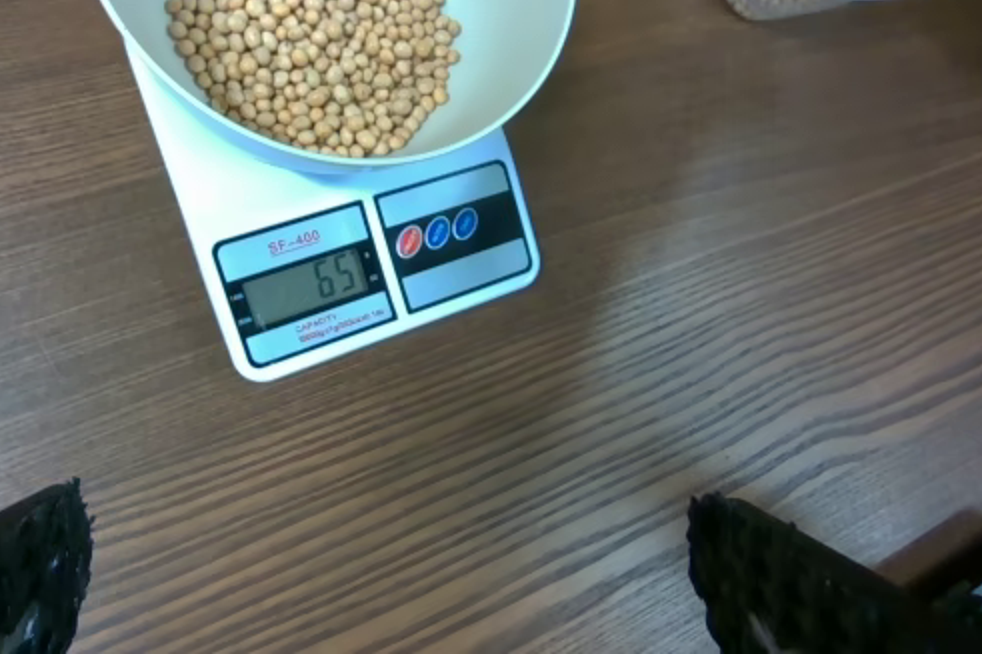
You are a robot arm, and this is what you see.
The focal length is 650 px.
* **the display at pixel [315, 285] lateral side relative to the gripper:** left
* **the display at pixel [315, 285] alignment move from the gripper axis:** left by 1.5 inches, down by 1.9 inches
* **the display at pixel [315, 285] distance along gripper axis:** 7.3 inches
